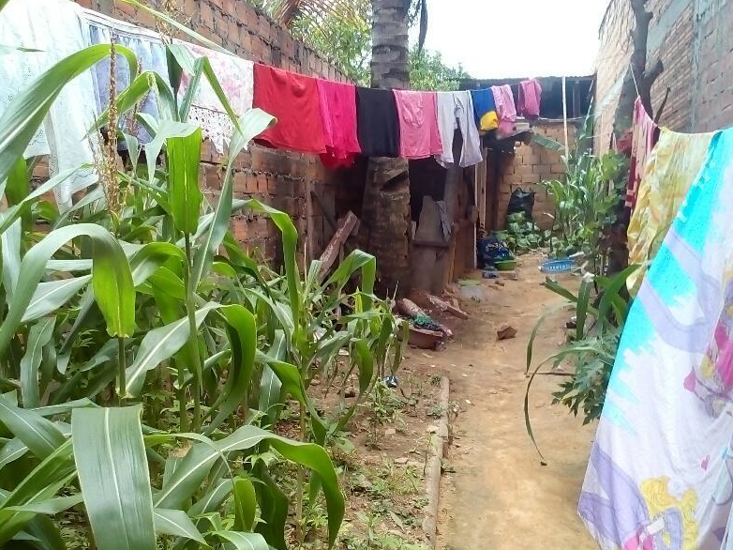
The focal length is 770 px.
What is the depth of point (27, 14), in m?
2.63
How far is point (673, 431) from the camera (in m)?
2.63
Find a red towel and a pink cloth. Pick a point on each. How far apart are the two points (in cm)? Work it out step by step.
Red towel: pixel (337, 123), depth ~ 493.5 cm
Pink cloth: pixel (639, 150), depth ~ 409.9 cm
Difference in the image plane ~ 173.1 cm
Depth difference = 493.5 - 409.9 = 83.6 cm
Total distance = sqrt(difference in the image plane**2 + depth difference**2) = sqrt(173.1**2 + 83.6**2) = 192.2 cm
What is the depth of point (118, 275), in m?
1.61
